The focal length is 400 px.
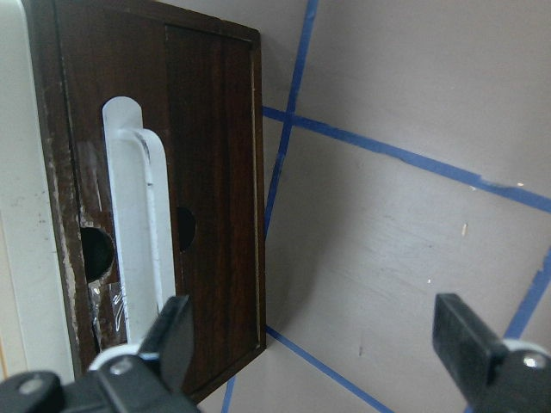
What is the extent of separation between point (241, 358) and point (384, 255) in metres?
0.191

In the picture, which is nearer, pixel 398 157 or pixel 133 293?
pixel 133 293

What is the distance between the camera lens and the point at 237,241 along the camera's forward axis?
0.396 m

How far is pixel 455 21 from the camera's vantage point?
29.2 cm

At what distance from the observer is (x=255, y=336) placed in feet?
1.453

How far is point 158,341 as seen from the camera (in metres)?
0.113

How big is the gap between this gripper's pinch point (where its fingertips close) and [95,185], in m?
0.187

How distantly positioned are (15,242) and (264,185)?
0.753ft

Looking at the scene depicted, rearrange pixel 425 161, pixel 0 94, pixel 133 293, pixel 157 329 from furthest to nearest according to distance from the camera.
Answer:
pixel 425 161, pixel 133 293, pixel 0 94, pixel 157 329

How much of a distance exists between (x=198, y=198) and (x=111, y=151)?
0.091 meters

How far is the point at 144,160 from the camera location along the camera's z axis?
0.878 ft

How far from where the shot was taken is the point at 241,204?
0.392 meters

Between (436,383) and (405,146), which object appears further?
(436,383)

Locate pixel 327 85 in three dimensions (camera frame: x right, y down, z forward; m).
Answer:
(0.040, -0.106, 0.359)

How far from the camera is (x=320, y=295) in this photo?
1.338 feet

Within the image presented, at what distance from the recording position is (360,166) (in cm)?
35.6

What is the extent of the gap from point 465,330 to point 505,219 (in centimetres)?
21.1

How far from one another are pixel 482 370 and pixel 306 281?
1.010ft

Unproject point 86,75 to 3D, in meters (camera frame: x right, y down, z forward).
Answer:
(-0.127, -0.084, 0.260)

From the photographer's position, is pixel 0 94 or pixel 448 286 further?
pixel 448 286

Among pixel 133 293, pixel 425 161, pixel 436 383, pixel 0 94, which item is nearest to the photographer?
pixel 0 94

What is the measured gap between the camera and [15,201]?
24.1cm

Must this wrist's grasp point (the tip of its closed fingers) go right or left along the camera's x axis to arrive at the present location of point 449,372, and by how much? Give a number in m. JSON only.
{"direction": "right", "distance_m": 0.043}

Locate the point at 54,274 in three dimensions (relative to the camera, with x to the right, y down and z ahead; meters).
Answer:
(-0.147, 0.045, 0.260)

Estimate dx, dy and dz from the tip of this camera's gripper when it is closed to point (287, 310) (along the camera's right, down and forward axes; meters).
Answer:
(-0.007, 0.076, 0.278)

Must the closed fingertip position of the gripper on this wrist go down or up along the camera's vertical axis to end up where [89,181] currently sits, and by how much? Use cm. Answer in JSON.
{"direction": "up", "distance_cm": 5.4}

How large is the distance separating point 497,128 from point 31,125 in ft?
1.014
